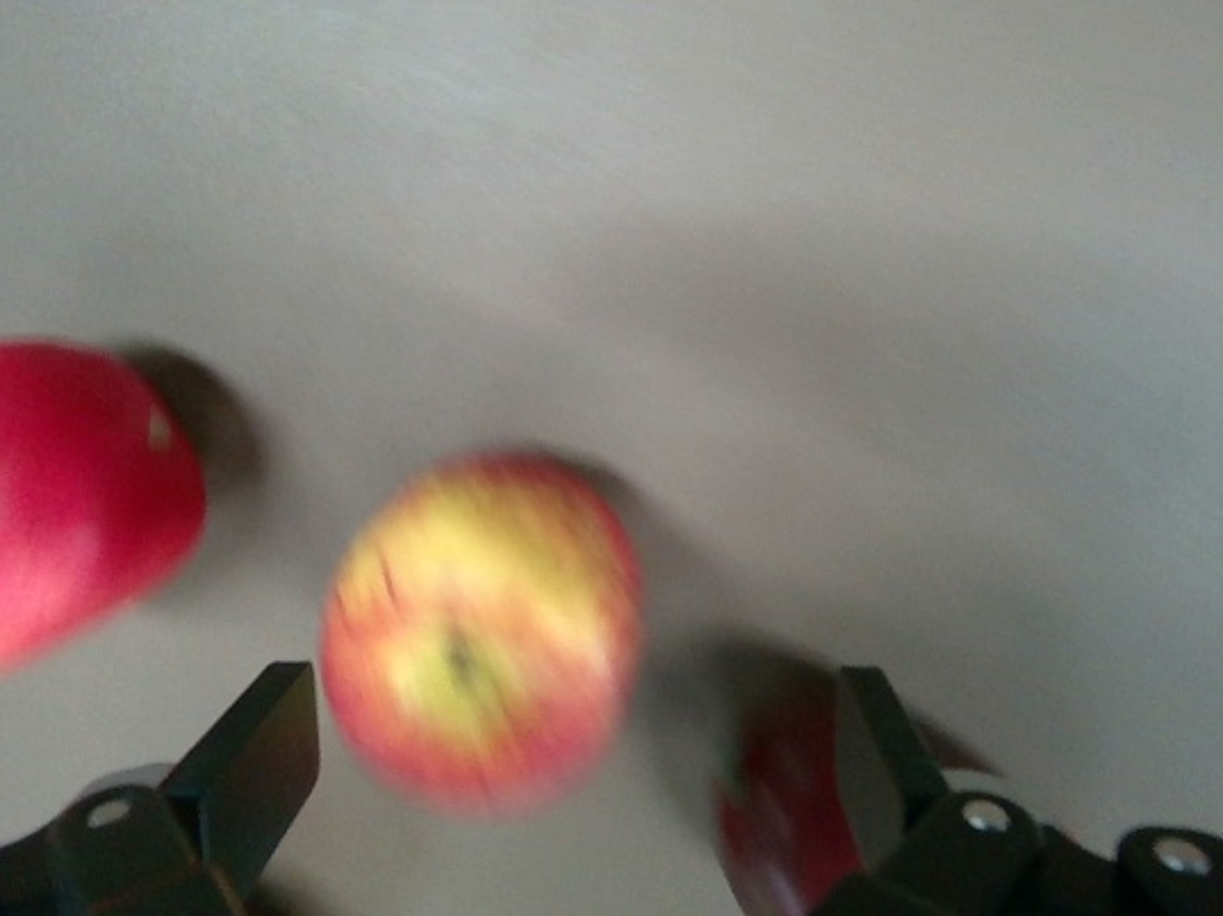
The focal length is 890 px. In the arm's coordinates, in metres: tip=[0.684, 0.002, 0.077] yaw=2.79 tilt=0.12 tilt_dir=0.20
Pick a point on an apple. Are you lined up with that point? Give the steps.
Apple: at (483, 627)
Where the gripper would land: (590, 665)
Error right in the image: about -0.021 m
Error up in the image: about 0.009 m
Image right, in the arm's axes = (cos(yaw), sin(yaw)) = (cos(2.79), sin(2.79)) = (-0.939, 0.344)
Image up, in the arm's axes = (-sin(yaw), cos(yaw)) = (-0.344, -0.939)
Move = error right * image right + error up * image up = -0.021 * (-0.939, 0.344) + 0.009 * (-0.344, -0.939) = (0.017, -0.016) m
Goal = tip + move = (0.684, 0.002) + (0.017, -0.016) = (0.701, -0.014) m
Distance to move = sqrt(0.017^2 + (-0.016)^2) = 0.023 m
Lined up (within 0.02 m)? 0.023 >= 0.02, so no
